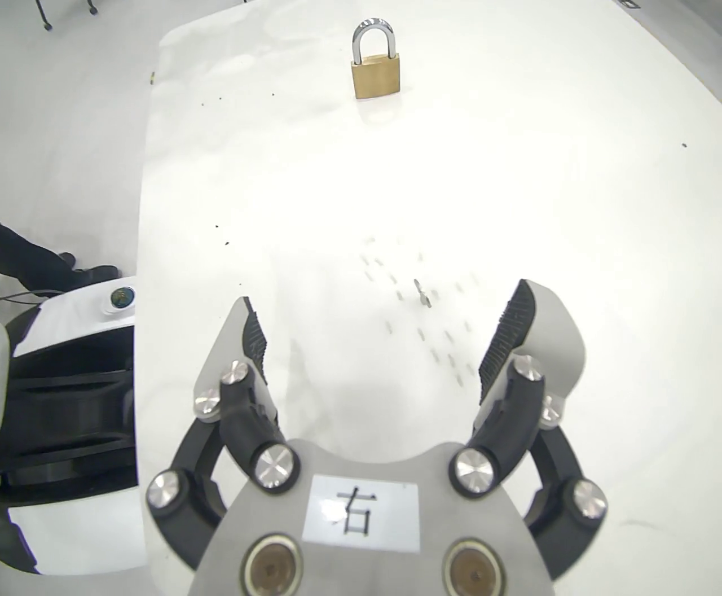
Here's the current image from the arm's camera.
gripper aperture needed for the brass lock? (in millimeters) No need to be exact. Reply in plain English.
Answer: To fit around the brass lock, the fingers should spread 41 mm.
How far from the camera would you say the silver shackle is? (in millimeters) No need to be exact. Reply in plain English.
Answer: Relative to the camera, the silver shackle sits at a depth of 215 mm.
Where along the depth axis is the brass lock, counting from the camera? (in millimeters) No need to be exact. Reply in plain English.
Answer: The brass lock is at a depth of 245 mm.
